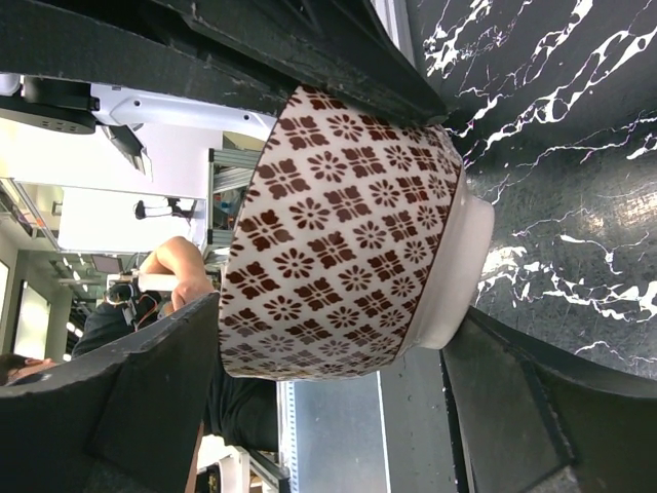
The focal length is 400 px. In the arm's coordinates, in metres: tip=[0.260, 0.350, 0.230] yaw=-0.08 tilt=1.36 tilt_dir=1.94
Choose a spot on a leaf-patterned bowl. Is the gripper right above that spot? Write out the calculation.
Leaf-patterned bowl: at (354, 194)
Going straight down, the gripper lands at: (649, 312)
Offset right in the picture ~ 0.055 m, ignoring height (the point only appears left of the landing spot because of the viewpoint)
Offset up in the picture ~ 0.022 m
Picture right, in the arm's axes = (cos(yaw), sin(yaw)) = (cos(-0.08), sin(-0.08)) = (0.997, -0.080)
Picture up, in the arm's axes = (-sin(yaw), cos(yaw)) = (0.080, 0.997)
Move = offset right * picture right + offset up * picture up = 0.055 * (0.997, -0.080) + 0.022 * (0.080, 0.997) = (0.057, 0.018) m
Target = tip + move = (0.260, 0.350) + (0.057, 0.018) = (0.317, 0.368) m
Distance to move = sqrt(0.057**2 + 0.018**2) = 0.060 m
Lined up (within 0.02 m)? 0.060 >= 0.02, so no
